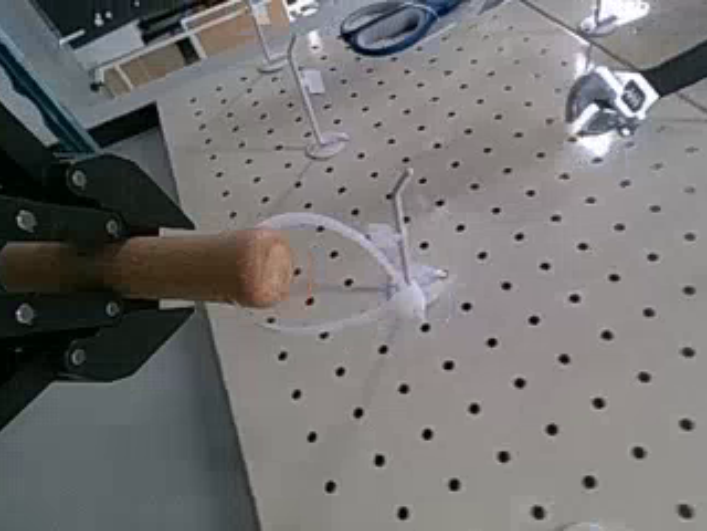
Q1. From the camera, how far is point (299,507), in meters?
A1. around 0.248m

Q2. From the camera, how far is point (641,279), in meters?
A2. around 0.274m

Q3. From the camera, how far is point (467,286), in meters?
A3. around 0.301m

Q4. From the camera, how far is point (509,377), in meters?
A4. around 0.260m

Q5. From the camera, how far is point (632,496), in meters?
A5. around 0.212m

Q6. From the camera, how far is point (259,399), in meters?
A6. around 0.291m

